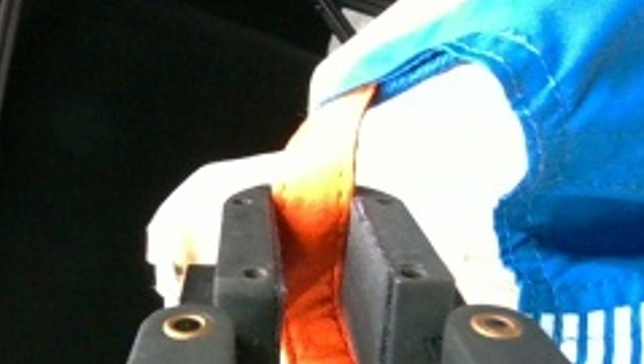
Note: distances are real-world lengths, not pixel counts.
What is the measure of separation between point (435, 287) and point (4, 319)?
1.24 meters

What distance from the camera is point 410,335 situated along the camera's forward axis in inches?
3.11

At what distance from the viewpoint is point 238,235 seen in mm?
89

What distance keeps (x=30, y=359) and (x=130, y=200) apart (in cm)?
39.9

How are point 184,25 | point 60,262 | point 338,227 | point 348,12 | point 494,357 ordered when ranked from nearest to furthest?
1. point 494,357
2. point 338,227
3. point 60,262
4. point 184,25
5. point 348,12

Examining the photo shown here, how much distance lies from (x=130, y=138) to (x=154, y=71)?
0.19 m

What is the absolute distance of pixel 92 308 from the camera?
1.20m

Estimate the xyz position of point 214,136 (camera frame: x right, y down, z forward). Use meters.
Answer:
(-0.274, -0.115, 1.465)

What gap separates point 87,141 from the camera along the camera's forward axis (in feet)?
4.22

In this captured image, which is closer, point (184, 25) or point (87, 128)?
point (87, 128)

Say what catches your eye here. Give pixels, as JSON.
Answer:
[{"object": "orange strap", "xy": [316, 279]}]

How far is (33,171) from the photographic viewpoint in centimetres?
120.4

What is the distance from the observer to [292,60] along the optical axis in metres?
1.65

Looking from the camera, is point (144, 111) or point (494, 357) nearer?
point (494, 357)

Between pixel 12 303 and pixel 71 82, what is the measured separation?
51.3 centimetres

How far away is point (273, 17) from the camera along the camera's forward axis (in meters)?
1.66

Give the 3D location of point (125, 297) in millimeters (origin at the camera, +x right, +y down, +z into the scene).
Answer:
(-434, 256, 1247)

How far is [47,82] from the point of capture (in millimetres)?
1270
